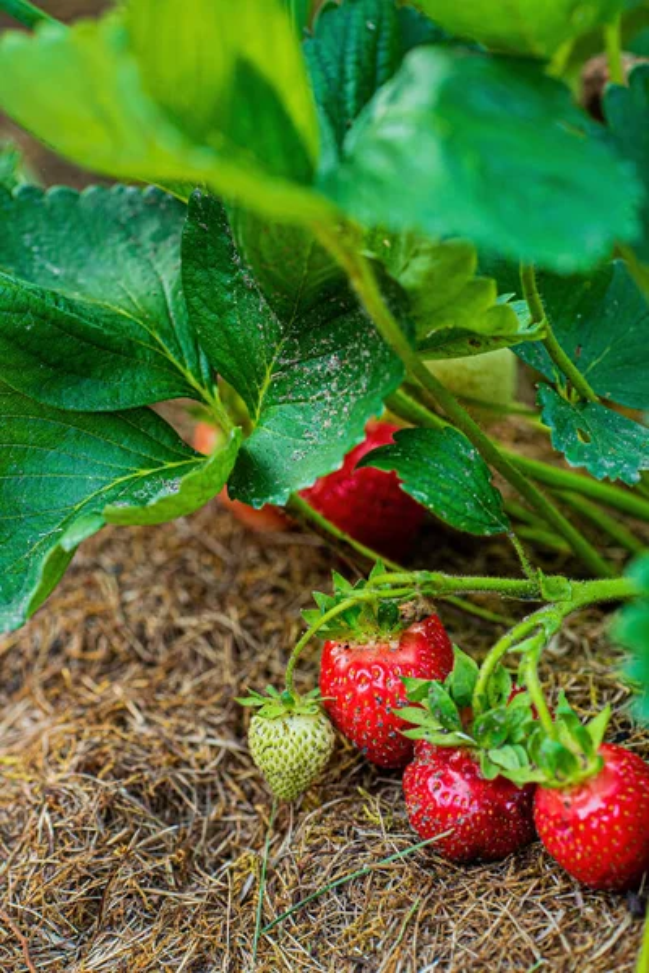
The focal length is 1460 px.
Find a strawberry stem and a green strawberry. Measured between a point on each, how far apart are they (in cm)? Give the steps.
Strawberry stem: at (446, 399), depth: about 33.4 cm
Green strawberry: at (289, 740), depth: about 34.6 cm
Offset in the image plane: about 8.8 cm
Depth offset = 34.6 - 33.4 = 1.2 cm
Distance = sqrt(offset in the image plane^2 + depth offset^2) = sqrt(8.8^2 + 1.2^2) = 8.9 cm
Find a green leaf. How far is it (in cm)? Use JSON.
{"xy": [507, 151], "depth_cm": 26.5}
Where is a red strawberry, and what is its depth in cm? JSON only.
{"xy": [382, 685], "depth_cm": 34.1}
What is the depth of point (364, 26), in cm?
32.9
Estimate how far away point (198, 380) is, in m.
0.370
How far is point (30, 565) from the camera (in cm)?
33.9
